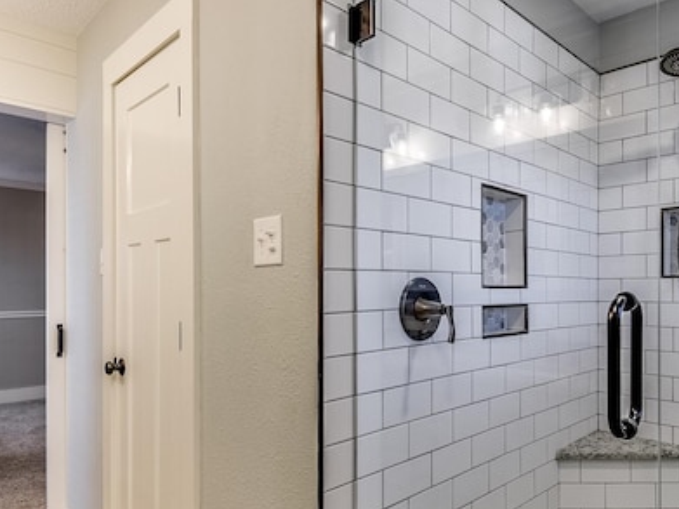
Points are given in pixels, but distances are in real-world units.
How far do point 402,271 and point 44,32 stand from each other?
2157 millimetres

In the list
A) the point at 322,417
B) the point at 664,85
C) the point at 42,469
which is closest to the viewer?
the point at 322,417

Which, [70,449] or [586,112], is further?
[70,449]

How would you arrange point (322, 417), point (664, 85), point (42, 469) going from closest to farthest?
point (322, 417)
point (664, 85)
point (42, 469)

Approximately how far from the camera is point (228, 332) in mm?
1560

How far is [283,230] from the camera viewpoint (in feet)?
4.52

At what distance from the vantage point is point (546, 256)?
5.30 ft

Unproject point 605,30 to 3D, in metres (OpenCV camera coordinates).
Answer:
(0.79, -0.66, 1.57)

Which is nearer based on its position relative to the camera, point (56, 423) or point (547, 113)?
point (547, 113)

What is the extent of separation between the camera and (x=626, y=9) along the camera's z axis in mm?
1530

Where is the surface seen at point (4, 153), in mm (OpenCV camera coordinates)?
(-2833, -842, 4869)

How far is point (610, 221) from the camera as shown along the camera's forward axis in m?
1.55

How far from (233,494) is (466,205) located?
1.07 m

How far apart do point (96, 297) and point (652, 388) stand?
84.3 inches

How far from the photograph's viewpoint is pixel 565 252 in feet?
5.23

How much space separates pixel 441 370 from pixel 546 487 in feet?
1.75

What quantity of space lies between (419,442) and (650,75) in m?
1.25

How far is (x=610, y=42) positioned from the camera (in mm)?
1562

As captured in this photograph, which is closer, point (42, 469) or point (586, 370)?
point (586, 370)

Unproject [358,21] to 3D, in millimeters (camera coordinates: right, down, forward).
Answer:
(53, -573, 1362)

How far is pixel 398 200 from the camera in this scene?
143 cm

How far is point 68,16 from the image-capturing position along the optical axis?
2477mm

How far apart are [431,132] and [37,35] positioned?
2.02m
